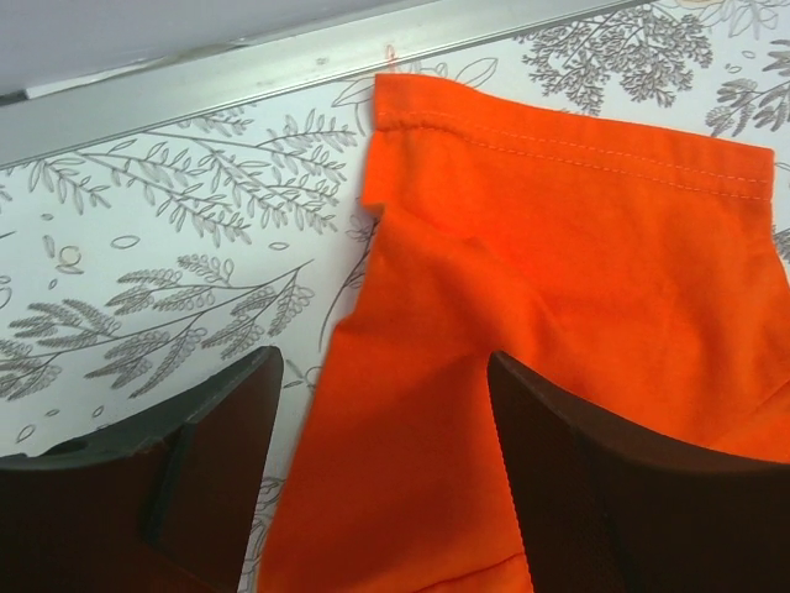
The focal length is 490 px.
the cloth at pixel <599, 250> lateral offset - right 77mm
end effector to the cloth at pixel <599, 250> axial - 42mm
